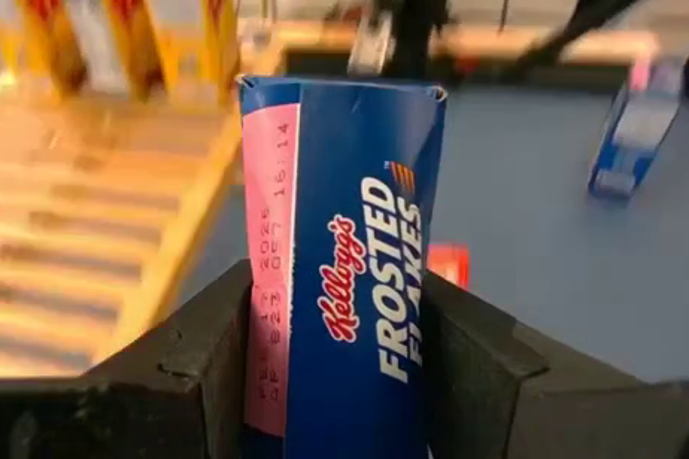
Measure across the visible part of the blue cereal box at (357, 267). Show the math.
Actual size ~ 3.0 cm
Edge pixels: (252, 267), (424, 267)
Apparent size = 424 - 252 = 172 px
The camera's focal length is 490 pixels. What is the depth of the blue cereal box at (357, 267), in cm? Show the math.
Distance = focal length * actual size / apparent size = 490 * 3.0 / 172 = 8.5 cm
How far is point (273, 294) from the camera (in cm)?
8.2
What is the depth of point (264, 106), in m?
0.086
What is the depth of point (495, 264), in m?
0.454
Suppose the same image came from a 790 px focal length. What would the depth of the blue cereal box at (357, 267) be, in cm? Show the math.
Distance = focal length * actual size / apparent size = 790 * 3.0 / 172 = 13.8 cm
